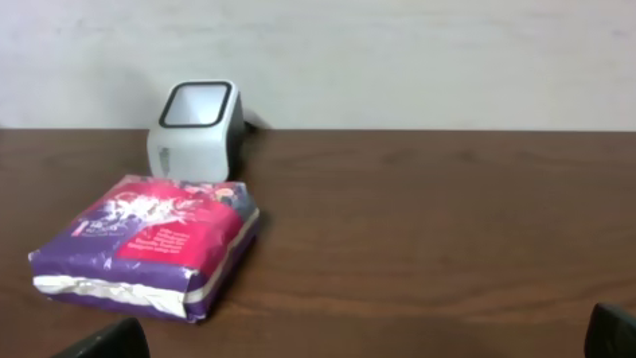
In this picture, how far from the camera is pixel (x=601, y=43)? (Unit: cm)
about 50.5cm
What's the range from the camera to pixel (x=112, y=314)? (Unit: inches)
about 13.5in
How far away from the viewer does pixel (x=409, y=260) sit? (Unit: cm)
about 36.4cm
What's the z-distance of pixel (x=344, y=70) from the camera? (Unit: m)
about 0.575m
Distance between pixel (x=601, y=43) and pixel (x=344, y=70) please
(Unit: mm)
about 319mm
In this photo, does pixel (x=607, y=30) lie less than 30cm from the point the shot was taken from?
no
